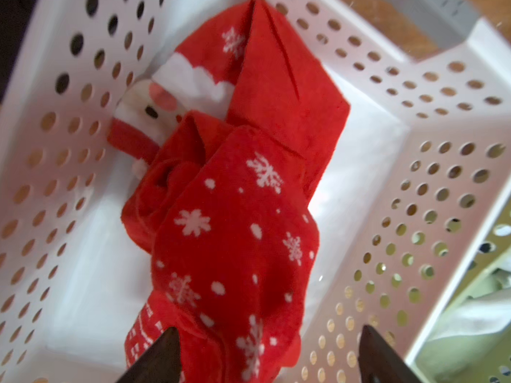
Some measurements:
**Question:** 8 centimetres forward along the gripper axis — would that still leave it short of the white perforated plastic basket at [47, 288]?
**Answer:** no

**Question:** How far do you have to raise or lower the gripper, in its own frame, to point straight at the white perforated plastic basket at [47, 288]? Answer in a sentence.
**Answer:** The gripper's vertical error to the white perforated plastic basket at [47, 288], expressed in its own frame, is 2.5 centimetres down.

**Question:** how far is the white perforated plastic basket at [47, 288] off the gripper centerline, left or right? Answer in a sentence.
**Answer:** The side offset from the fingertips to the white perforated plastic basket at [47, 288] works out to 13.6 centimetres left.

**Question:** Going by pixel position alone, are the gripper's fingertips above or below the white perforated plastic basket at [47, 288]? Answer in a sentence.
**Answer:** In the shot, the gripper's fingertips are below the white perforated plastic basket at [47, 288].

